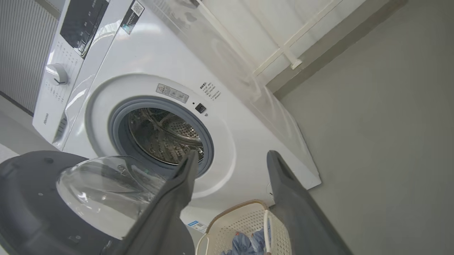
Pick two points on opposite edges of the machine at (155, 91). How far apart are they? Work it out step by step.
True span ≈ 79.1 cm
Endpoints: (56, 32), (315, 185)
Span in pixels = √((315 - 56)² + (185 - 32)²) = 301 px
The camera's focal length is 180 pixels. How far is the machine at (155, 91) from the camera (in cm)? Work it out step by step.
Distance from the camera = focal length × true span / span in pixels = 180 × 79.1 / 301 = 47.3 cm
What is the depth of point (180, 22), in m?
0.417
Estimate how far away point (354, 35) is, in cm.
93.7
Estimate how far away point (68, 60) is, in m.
0.407
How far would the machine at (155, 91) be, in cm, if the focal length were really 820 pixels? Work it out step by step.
Distance from the camera = focal length × true span / span in pixels = 820 × 79.1 / 301 = 215.5 cm
